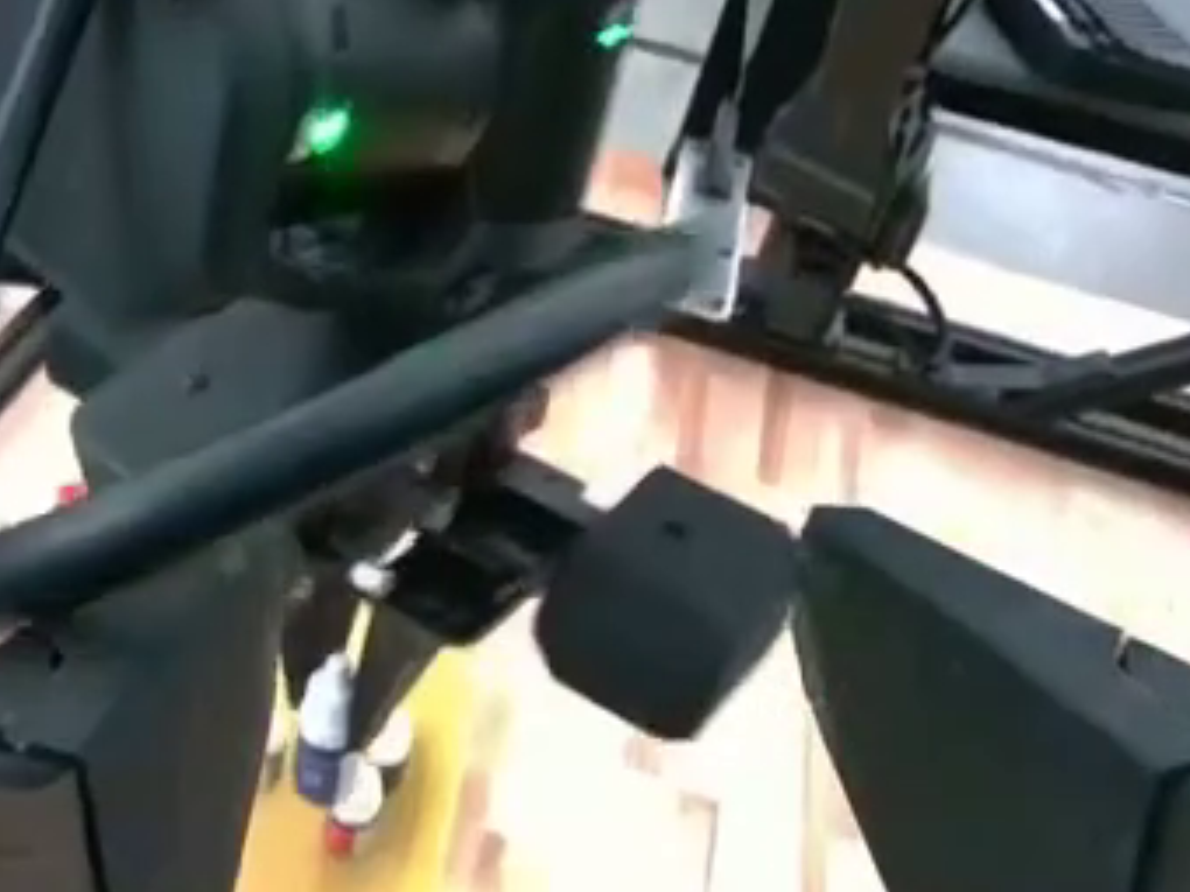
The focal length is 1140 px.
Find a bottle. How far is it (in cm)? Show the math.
Location: (323, 715)
Endpoints: (315, 801), (329, 659)
Apparent span = sqrt((329 - 315)**2 + (801 - 659)**2) = 143 px
True span ~ 4.0 cm
Distance = focal length * true span / apparent span = 1140 * 4.0 / 143 = 31.9 cm
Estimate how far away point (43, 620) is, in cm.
7.6
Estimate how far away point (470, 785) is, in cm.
44.0
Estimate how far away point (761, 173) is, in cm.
59.1
